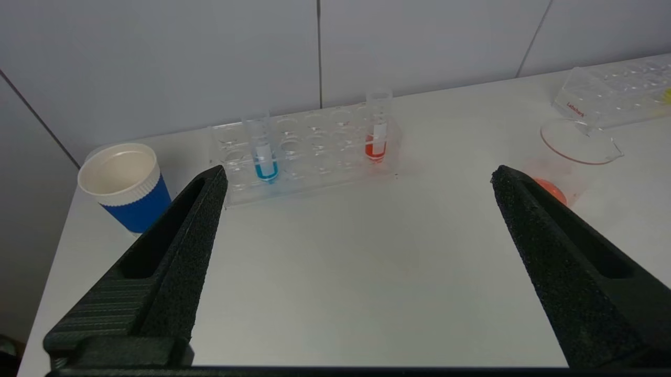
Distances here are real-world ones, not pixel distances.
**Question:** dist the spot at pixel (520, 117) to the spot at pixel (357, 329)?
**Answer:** 0.461 m

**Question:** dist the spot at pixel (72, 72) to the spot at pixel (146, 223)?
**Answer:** 0.234 m

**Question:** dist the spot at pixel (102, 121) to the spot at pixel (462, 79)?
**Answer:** 0.609 m

